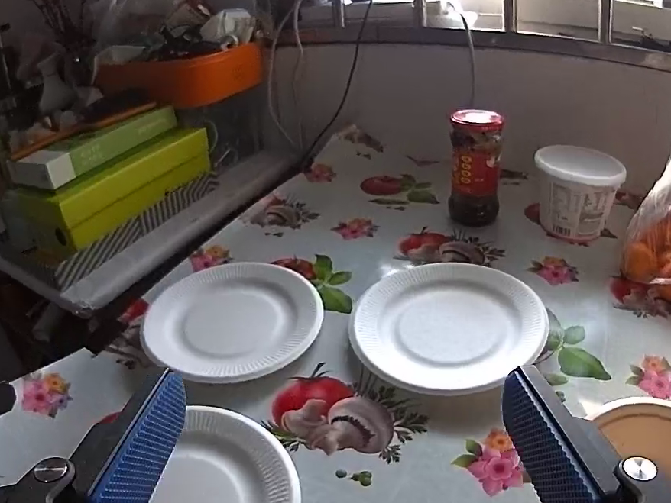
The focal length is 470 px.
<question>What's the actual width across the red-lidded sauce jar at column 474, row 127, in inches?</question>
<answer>2.3</answer>
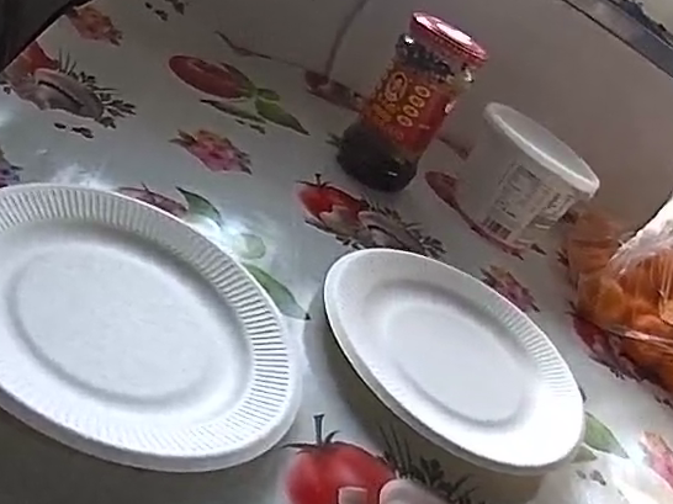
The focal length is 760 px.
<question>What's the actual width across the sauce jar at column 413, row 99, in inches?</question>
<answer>2.3</answer>
